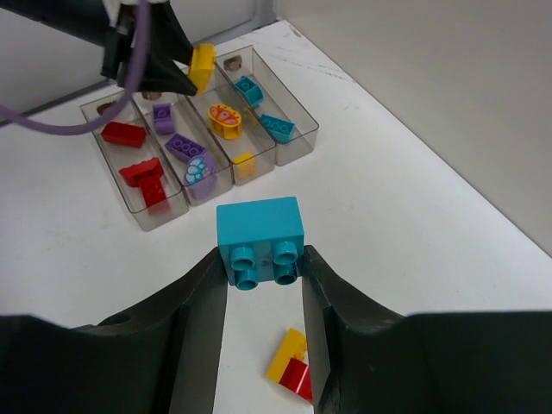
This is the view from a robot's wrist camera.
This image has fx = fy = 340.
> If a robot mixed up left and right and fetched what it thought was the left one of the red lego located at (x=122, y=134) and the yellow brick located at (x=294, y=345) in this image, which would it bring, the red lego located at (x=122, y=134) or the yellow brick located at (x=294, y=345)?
The yellow brick.
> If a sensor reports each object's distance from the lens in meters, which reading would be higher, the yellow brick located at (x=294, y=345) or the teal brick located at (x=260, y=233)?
The yellow brick.
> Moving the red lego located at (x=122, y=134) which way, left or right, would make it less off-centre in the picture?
Right.
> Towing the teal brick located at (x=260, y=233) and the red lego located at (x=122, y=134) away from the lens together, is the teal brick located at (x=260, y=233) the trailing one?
Yes.
